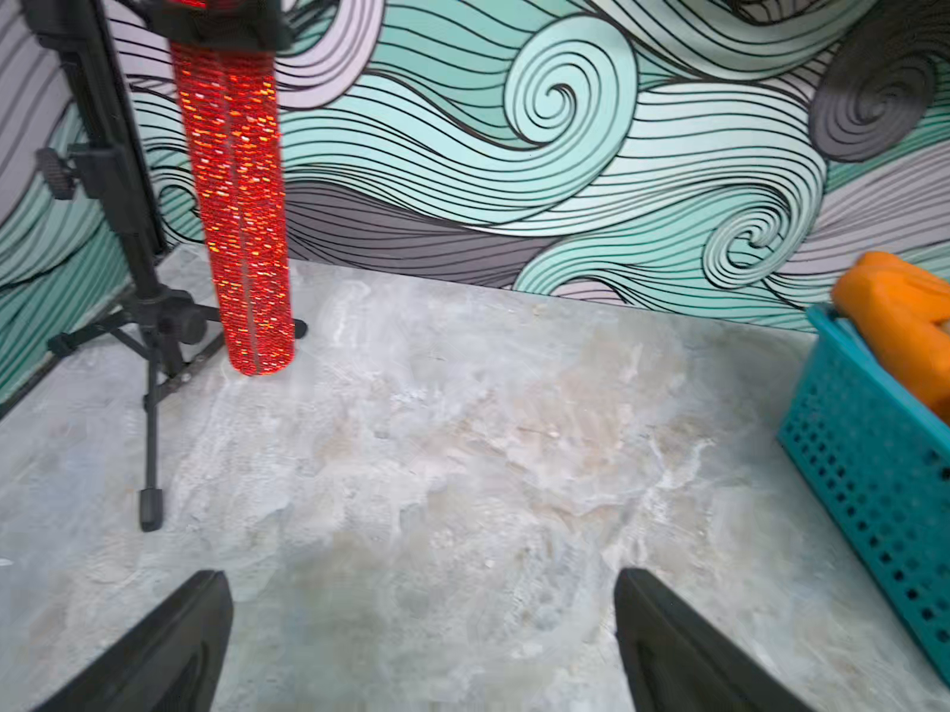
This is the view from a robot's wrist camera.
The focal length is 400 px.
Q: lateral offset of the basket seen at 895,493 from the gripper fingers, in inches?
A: right by 11.8 in
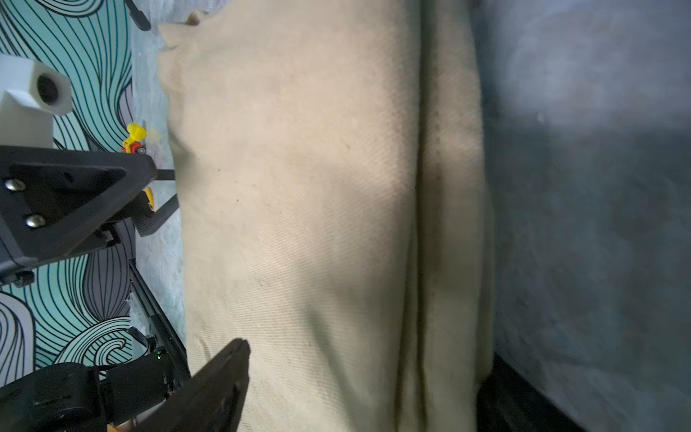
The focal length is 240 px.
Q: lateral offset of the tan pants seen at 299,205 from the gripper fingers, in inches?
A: left by 0.8 in
